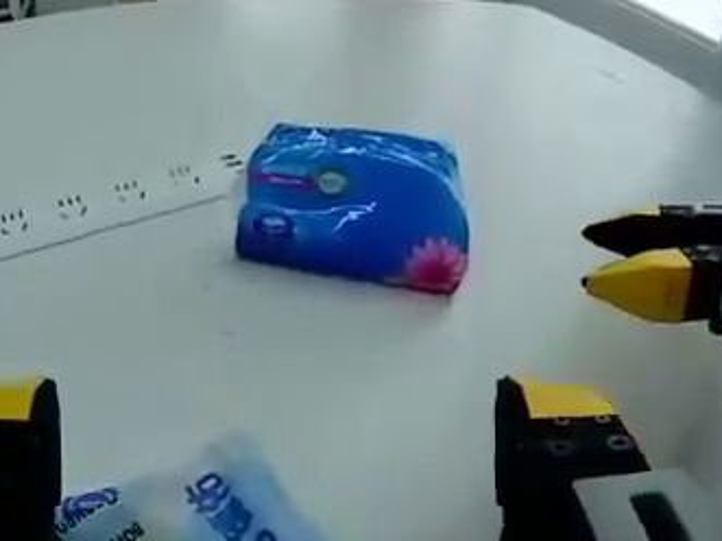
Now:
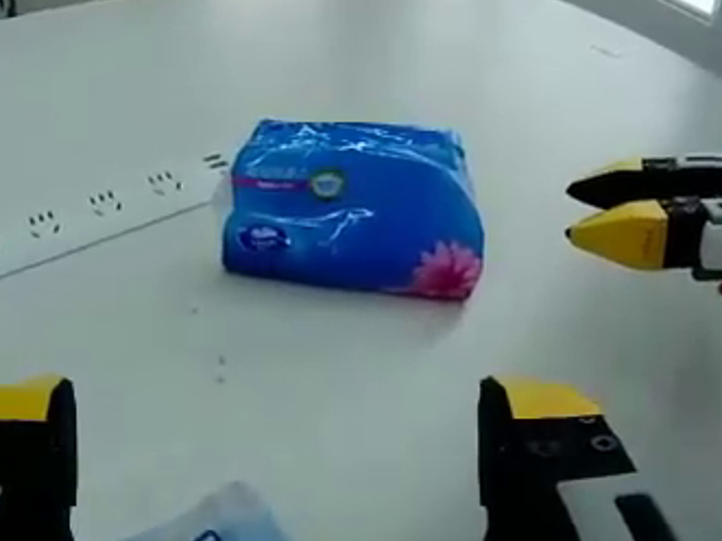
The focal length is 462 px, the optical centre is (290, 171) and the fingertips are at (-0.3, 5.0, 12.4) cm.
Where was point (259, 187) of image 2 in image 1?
[271, 181]
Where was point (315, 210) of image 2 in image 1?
[320, 204]
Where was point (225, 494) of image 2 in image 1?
[228, 442]
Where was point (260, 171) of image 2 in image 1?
[273, 168]
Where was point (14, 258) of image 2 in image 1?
[43, 235]
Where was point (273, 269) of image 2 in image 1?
[281, 254]
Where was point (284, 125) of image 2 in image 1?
[296, 128]
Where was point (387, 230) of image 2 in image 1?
[384, 225]
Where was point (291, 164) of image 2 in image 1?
[301, 163]
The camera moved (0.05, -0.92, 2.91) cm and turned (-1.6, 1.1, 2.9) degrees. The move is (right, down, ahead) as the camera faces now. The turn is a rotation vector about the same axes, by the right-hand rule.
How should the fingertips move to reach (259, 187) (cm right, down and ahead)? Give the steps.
In image 1: (271, 181)
Lens distortion: small
Corrected for the turn = (271, 181) rotated by (1.6, -1.1, -2.9) degrees = (262, 169)
Parallax in y = 169 - 187 = -18 px
Pixels from centre = 169 - 171 = -2 px
Depth = (focal length · move down - pixels from centre · move ahead) / parallax = (462 · (-0.92) - (-2) · 2.91) / (-18) = (-425.04 - (-5.82)) / (-18) = -419.22 / (-18) = 23.3 cm
Right of the camera = (x - centre x) · depth / focal length = (259 - 290) · 23.3 / 462 = -1.6 cm
Down from the camera = (y - centre y) · depth / focal length = (187 - 171) · 23.3 / 462 = 0.8 cm
From the fingertips = (right, down, depth) - fingertips = (-1.6, 0.8, 23.3) - (-0.3, 5.0, 12.4) = (-1.3, -4.2, 10.9) cm
Would closing now pinch that exact spot? no
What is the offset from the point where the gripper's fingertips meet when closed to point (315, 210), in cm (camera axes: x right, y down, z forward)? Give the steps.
In image 1: (320, 204)
Lens distortion: small
Corrected for the turn = (320, 204) rotated by (1.6, -1.1, -2.9) degrees = (312, 190)
Parallax in y = 190 - 210 = -20 px
Pixels from centre = 190 - 171 = 19 px
Depth = (focal length · move down - pixels from centre · move ahead) / parallax = (462 · (-0.92) - 19 · 2.91) / (-20) = (-425.04 - 55.29) / (-20) = -480.33 / (-20) = 24.0 cm
Right of the camera = (x - centre x) · depth / focal length = (315 - 290) · 24.0 / 462 = 1.3 cm
Down from the camera = (y - centre y) · depth / focal length = (210 - 171) · 24.0 / 462 = 2.0 cm
From the fingertips = (right, down, depth) - fingertips = (1.3, 2.0, 24.0) - (-0.3, 5.0, 12.4) = (1.6, -3.0, 11.6) cm
Would closing now pinch that exact spot? no
